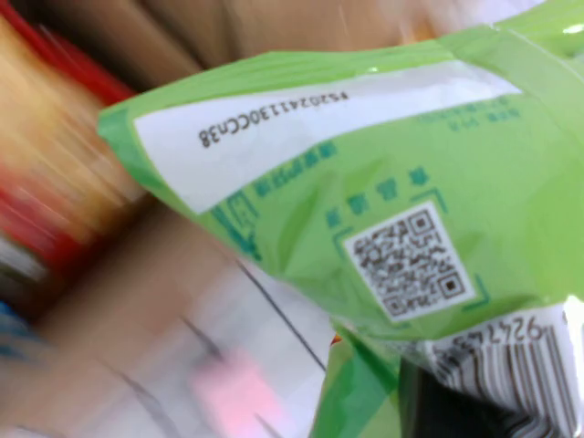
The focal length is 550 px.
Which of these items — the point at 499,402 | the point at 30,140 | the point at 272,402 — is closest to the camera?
the point at 499,402

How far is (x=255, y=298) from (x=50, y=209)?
0.144m

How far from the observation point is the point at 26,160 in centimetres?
26.0

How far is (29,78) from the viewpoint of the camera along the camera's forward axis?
0.912 ft

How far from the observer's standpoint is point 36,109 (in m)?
0.272

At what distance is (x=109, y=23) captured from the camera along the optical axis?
27.3 centimetres

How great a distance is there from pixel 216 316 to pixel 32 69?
0.568ft

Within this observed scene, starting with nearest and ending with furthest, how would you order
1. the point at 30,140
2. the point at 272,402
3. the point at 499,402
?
the point at 499,402
the point at 30,140
the point at 272,402

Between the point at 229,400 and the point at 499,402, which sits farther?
the point at 229,400

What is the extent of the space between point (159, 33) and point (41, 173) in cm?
8.5

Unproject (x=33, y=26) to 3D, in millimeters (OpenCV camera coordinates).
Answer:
(-133, -104, 289)

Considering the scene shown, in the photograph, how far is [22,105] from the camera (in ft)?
0.892

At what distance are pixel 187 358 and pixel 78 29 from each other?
0.651 ft

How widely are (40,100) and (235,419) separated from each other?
20.6 cm

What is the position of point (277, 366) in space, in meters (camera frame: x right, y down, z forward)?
(-0.007, 0.087, 0.344)

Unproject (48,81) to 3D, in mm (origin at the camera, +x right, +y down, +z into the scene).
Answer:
(-120, -73, 279)

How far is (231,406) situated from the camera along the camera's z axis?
13.08 inches

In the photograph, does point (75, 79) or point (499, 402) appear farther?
point (75, 79)

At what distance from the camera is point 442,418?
3.02 inches

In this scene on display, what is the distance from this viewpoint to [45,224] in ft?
0.835

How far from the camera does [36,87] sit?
0.277 m

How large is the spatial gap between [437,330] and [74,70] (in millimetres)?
251
